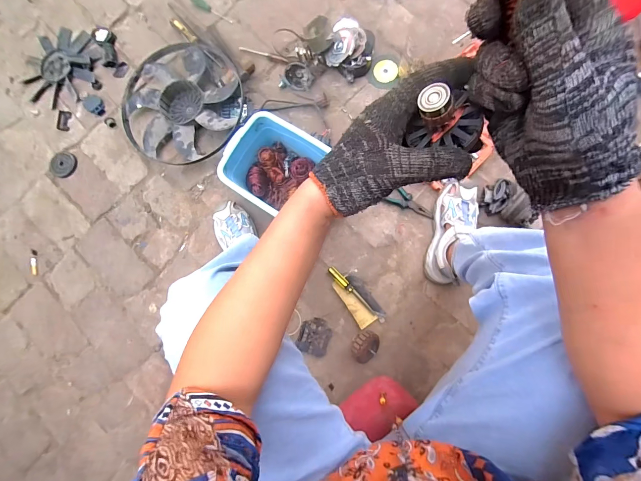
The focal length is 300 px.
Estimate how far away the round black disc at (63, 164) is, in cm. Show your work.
Edges: (49, 164), (77, 164)
True span across the view ~ 8.4 cm
Span in the image = 77 - 49 = 28 px
Distance = focal length * true span / span in the image = 300 * 8.4 / 28 = 90.0 cm
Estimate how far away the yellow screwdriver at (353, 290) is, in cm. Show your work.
Edges: (328, 267), (378, 314)
True span across the view ~ 18.1 cm
Span in the image = sqrt((378 - 328)**2 + (314 - 267)**2) = 69 px
Distance = focal length * true span / span in the image = 300 * 18.1 / 69 = 78.7 cm
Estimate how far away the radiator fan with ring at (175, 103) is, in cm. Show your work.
Edges: (121, 103), (246, 103)
True span across the view ~ 35.6 cm
Span in the image = 246 - 121 = 125 px
Distance = focal length * true span / span in the image = 300 * 35.6 / 125 = 85.4 cm
